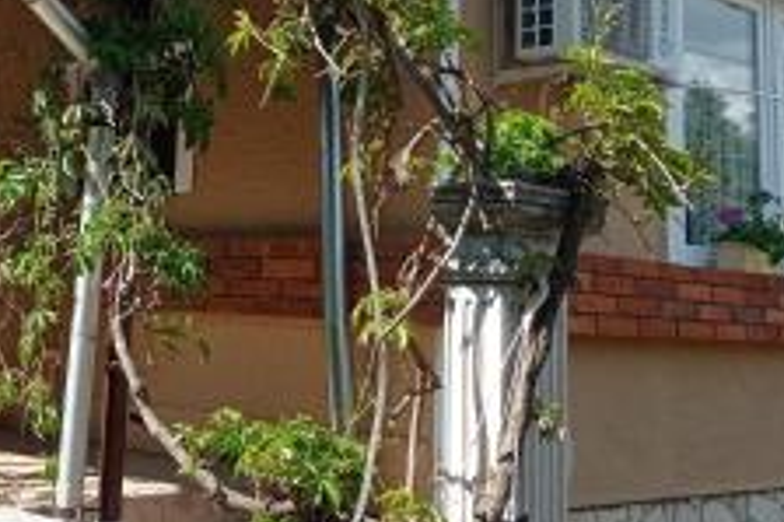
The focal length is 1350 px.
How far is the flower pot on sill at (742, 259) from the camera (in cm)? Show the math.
Edge pixels: (712, 258), (779, 268)
Actual size ~ 37.7 cm
Apparent size = sqrt((779 - 712)**2 + (268 - 258)**2) = 68 px
Distance from the camera = focal length * actual size / apparent size = 1350 * 37.7 / 68 = 748.5 cm
